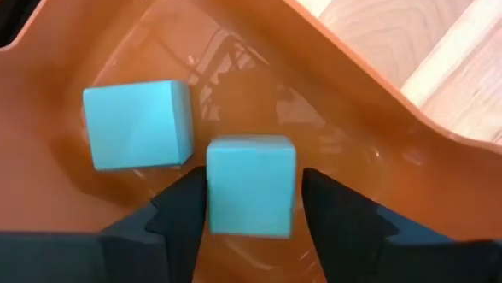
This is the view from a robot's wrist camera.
The orange tub at 58,52 — left of the gripper or not?
yep
Distance from the jaw tips to the orange tub at 58,52 along the approach axis? I need it in cm.
about 1.7 cm
In this picture, how far from the camera is the mint-teal block at 250,185? I need it in cm.
about 9.6 cm
Which way is the mint-teal block at 250,185 from the fingertips, left or right, and how far? I need it in cm.
left by 0.3 cm
